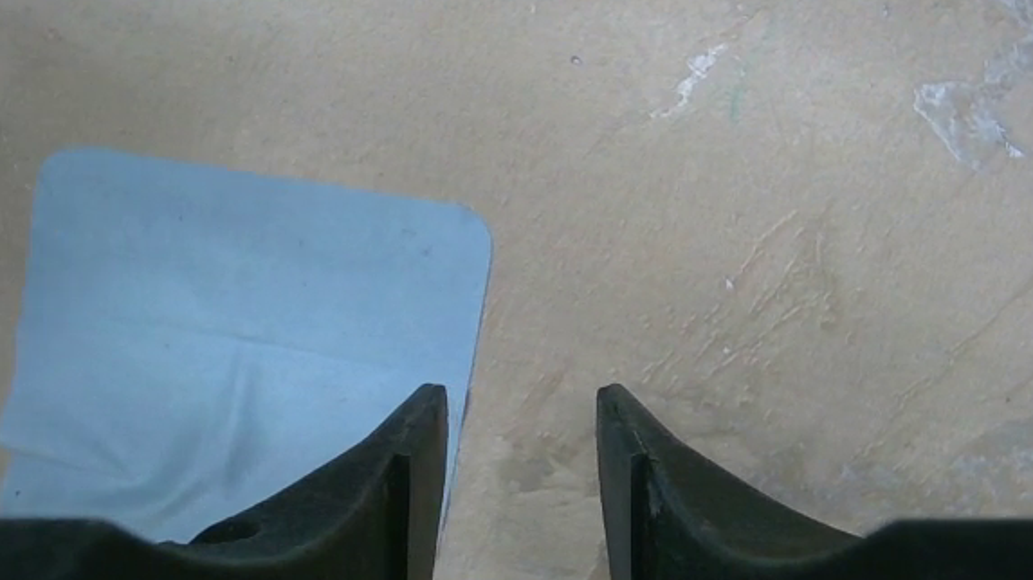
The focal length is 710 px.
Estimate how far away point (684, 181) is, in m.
0.209
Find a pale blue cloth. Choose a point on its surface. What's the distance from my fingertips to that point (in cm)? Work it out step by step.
Where the fingertips would meet: at (522, 400), depth ≈ 15.0 cm
Pale blue cloth: at (224, 325), depth ≈ 21.1 cm
Forward = object depth − fingertip depth = 21.1 − 15.0 = 6.1 cm
Right of the fingertips ≈ -8.9 cm
Down from the fingertips ≈ -1.6 cm
Distance = √(forward² + right² + down²) = √(6.1² + (-8.9)² + (-1.6)²) = 10.9 cm
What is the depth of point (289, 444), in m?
0.213
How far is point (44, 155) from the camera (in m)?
0.206
